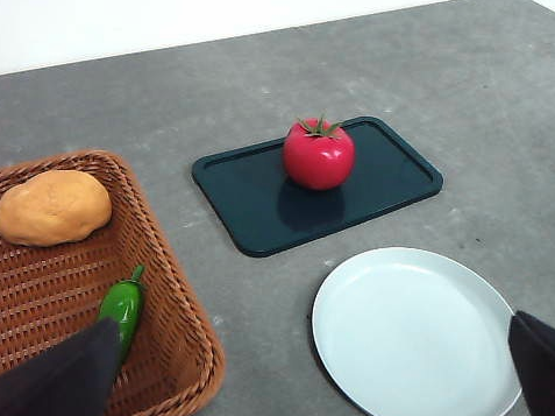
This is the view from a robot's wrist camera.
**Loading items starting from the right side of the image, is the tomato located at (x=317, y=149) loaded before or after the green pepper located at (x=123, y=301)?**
before

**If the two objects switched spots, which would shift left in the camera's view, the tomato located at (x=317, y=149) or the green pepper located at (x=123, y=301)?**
the tomato

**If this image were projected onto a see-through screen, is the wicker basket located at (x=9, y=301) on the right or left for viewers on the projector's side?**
left

